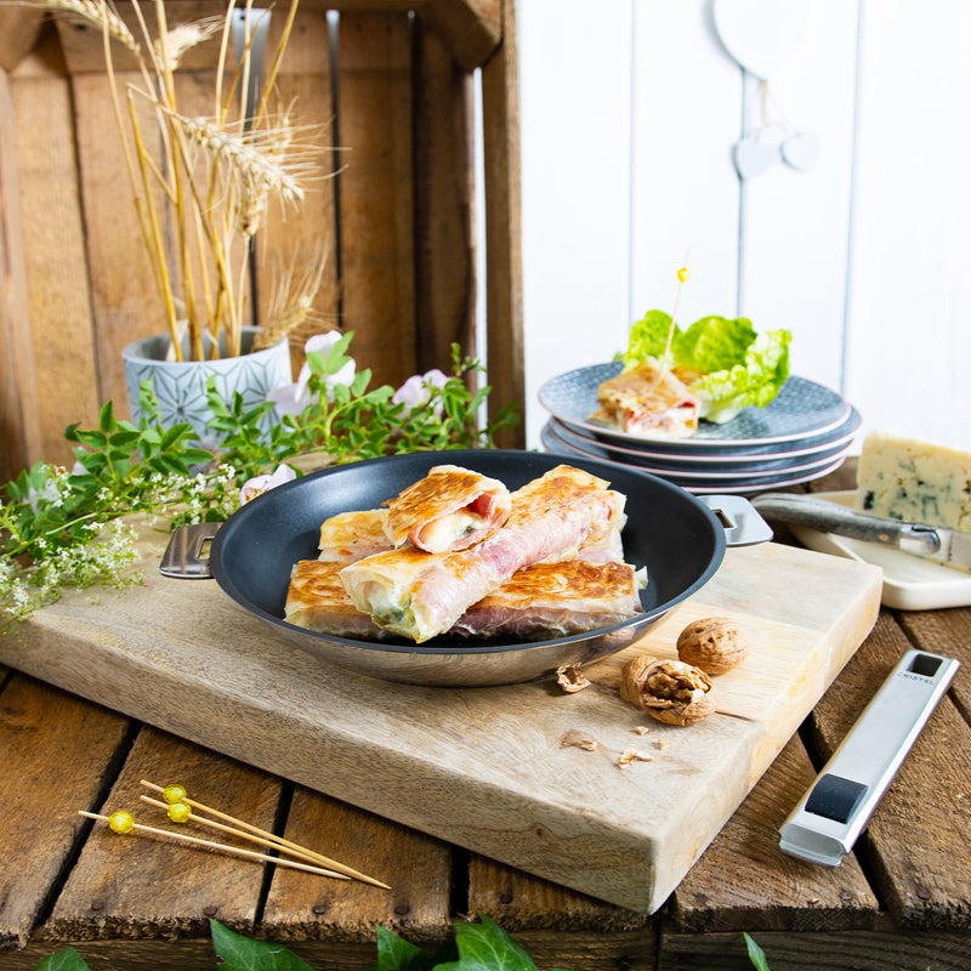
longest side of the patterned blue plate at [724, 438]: 7.7 inches
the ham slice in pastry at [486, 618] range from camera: 27.9 inches
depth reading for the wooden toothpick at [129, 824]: 26.9 inches
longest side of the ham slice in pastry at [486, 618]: 6.2 inches
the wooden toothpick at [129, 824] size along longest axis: 4.7 inches
